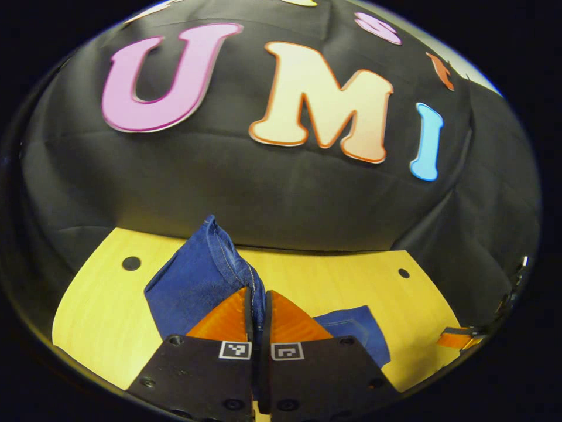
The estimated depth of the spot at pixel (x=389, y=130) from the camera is 370 mm.
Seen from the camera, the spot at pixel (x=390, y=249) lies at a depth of 656 mm.
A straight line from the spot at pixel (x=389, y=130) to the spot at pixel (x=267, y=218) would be 400 mm long.
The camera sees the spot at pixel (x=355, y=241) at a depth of 553 mm.
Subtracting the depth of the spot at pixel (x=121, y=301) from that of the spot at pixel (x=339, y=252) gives 350 mm.
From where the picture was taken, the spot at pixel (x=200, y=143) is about 317 mm away.
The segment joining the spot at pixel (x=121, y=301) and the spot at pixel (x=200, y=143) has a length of 421 mm.
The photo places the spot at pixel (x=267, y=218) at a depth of 445 mm.
